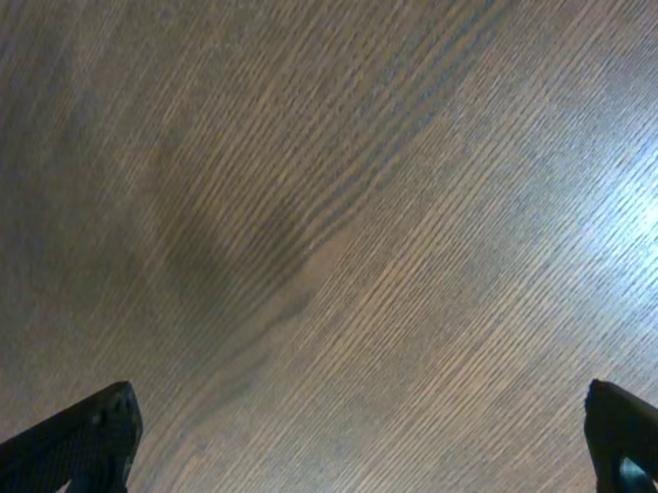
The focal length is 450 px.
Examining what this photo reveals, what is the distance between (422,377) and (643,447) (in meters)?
0.142

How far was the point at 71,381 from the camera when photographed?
233 mm

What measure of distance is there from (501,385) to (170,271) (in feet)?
0.537

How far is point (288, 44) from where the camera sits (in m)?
0.184

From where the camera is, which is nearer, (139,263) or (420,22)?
(420,22)

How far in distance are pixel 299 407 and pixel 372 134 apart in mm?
134

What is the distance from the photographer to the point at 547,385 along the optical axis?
0.200m

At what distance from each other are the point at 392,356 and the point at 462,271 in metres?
0.052

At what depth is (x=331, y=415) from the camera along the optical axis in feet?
0.714

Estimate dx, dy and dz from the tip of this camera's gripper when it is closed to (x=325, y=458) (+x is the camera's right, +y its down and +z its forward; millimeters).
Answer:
(-6, 72, 128)

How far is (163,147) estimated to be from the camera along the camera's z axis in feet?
0.659

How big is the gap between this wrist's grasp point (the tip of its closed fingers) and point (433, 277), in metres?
0.112

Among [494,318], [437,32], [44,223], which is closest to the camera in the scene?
[437,32]

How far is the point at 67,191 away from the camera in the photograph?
21.2cm

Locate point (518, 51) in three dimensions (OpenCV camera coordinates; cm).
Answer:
(7.6, -7.8, 17.2)

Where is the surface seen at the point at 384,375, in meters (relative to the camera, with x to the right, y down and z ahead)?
(0.027, 0.061, 0.210)

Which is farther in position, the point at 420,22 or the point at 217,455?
the point at 217,455

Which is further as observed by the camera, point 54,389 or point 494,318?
point 54,389

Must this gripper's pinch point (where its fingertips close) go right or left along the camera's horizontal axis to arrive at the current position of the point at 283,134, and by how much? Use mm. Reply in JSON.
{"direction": "left", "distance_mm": 24}

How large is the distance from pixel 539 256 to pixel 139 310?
0.616 ft

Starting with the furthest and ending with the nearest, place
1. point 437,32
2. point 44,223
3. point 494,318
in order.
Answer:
point 44,223, point 494,318, point 437,32

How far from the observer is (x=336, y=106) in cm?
18.6

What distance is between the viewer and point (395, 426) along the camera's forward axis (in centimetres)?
21.4

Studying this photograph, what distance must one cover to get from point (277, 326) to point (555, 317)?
0.416 feet

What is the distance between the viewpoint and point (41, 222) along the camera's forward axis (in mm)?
217

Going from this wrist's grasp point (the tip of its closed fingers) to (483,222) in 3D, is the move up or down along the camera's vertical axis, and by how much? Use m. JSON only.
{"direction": "up", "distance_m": 0.045}

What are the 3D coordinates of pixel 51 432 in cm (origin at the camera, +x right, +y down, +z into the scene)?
(-4.6, 3.1, 7.6)
